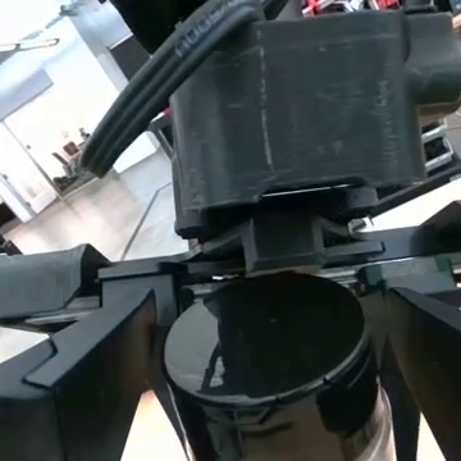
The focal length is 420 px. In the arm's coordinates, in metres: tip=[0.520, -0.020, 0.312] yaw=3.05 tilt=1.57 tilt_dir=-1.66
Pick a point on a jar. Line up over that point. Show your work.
Jar: pixel (266, 352)
Going straight down, the gripper lands at: (270, 304)
Error right in the image ~ -0.002 m
Error up in the image ~ -0.022 m
Image right, in the arm's axes = (cos(yaw), sin(yaw)) = (cos(3.05), sin(3.05)) = (-0.996, 0.091)
Image up, in the arm's axes = (-sin(yaw), cos(yaw)) = (-0.091, -0.996)
Move = error right * image right + error up * image up = -0.002 * (-0.996, 0.091) + (-0.022) * (-0.091, -0.996) = (0.004, 0.022) m
New position = tip + move = (0.520, -0.020) + (0.004, 0.022) = (0.524, 0.002) m
Distance to move = sqrt(0.004**2 + 0.022**2) = 0.022 m
Lined up before moving (within 0.02 m)? 0.022 >= 0.02, so no
